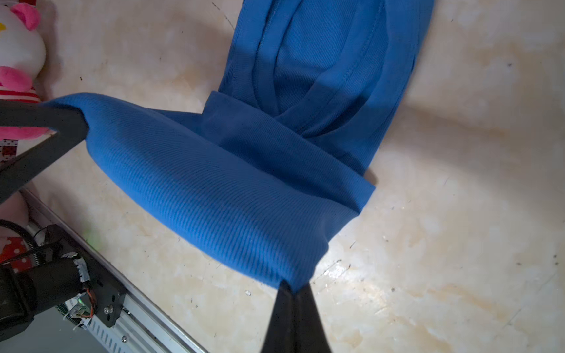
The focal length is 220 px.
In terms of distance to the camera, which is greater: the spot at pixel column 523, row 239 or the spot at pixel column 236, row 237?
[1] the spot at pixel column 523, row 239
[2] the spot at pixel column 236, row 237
[1] the spot at pixel column 523, row 239
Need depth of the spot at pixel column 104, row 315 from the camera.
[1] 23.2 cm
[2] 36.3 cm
[2] 36.3 cm
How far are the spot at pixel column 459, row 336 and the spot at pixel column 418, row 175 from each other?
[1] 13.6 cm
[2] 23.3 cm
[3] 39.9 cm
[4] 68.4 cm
[1] 13.6 cm
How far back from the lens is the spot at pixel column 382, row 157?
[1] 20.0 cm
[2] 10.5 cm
[1] 20.0 cm
